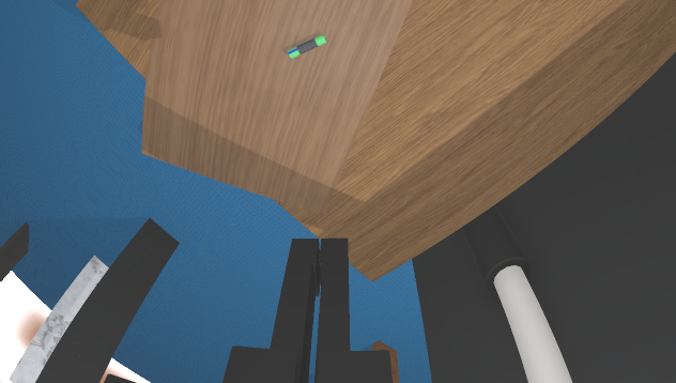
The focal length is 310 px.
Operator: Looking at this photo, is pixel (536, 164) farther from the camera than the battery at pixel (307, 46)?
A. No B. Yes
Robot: B
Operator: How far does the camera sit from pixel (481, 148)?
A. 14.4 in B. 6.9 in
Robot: A
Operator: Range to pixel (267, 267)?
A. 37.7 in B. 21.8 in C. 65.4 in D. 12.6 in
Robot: C
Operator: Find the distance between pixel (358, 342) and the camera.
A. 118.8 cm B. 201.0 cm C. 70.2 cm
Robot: B
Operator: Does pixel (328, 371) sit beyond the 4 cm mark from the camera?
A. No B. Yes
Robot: B
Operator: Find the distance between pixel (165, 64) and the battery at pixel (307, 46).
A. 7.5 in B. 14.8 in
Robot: A
